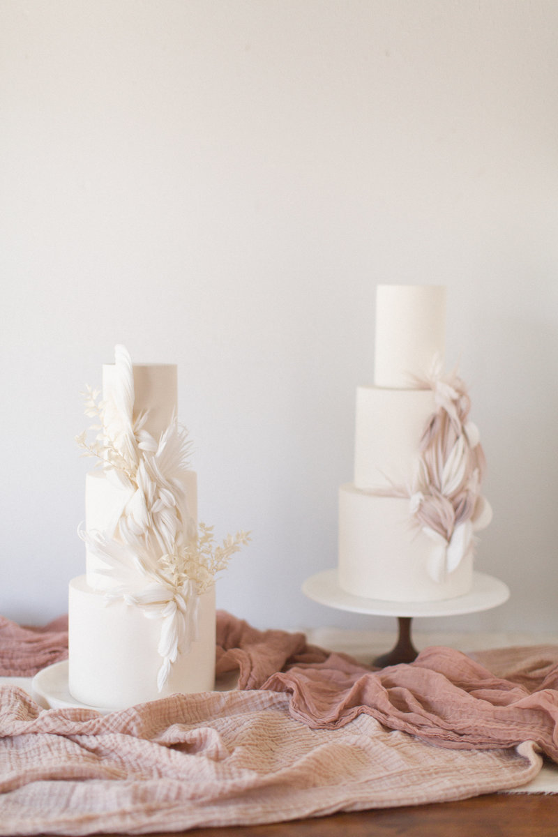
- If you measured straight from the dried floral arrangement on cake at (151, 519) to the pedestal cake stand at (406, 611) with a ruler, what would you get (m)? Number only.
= 0.41
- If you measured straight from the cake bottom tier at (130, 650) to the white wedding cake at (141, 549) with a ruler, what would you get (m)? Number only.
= 0.14
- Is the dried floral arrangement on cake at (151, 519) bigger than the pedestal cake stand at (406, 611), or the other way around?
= dried floral arrangement on cake
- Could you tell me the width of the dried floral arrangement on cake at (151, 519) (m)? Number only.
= 0.22
